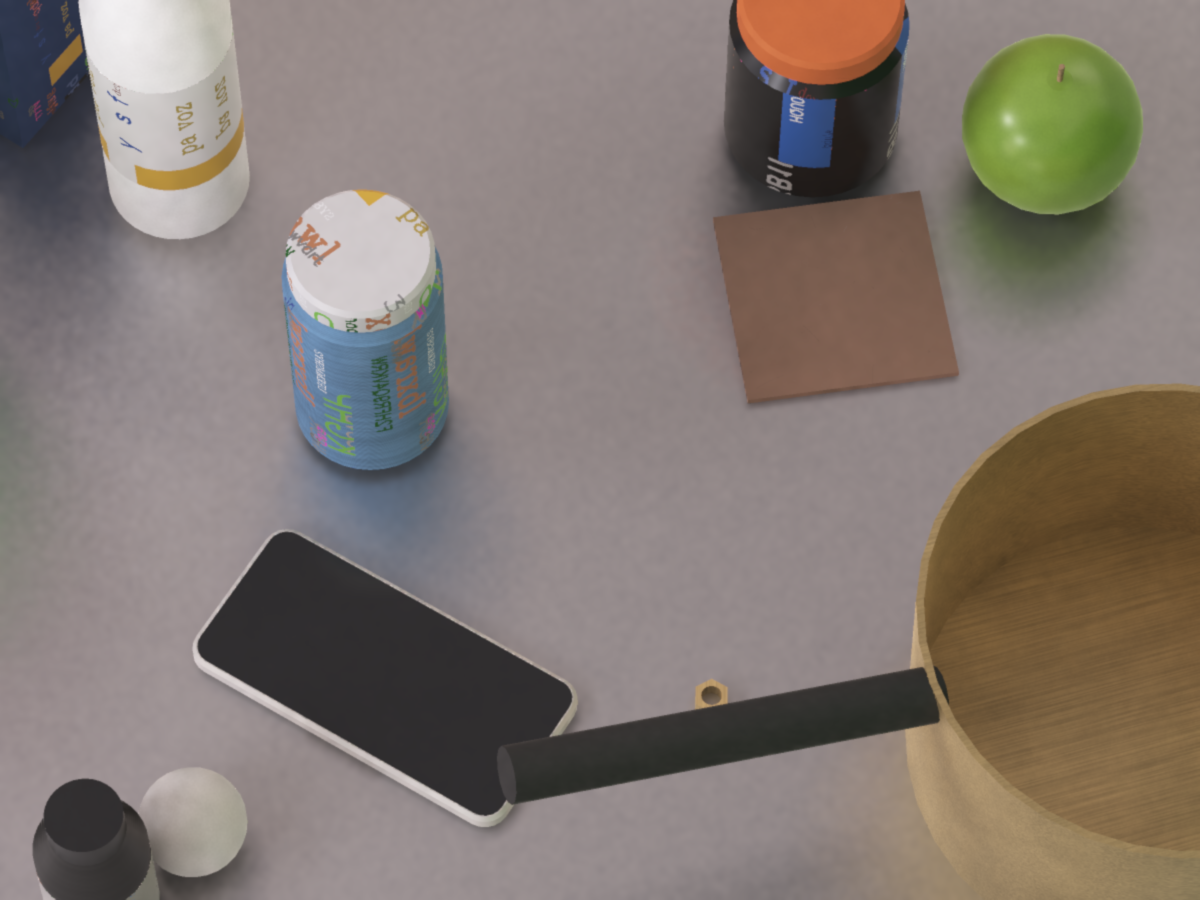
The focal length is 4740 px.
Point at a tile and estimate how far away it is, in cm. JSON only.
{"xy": [834, 297], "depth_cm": 198.7}
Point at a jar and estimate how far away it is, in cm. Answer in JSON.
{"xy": [366, 329], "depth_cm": 184.6}
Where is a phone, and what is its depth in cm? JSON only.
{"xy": [380, 674], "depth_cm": 189.8}
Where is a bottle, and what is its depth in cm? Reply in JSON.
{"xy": [93, 846], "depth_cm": 176.7}
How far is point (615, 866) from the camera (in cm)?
186.9
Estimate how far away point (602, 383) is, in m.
1.970
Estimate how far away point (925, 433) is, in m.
1.960
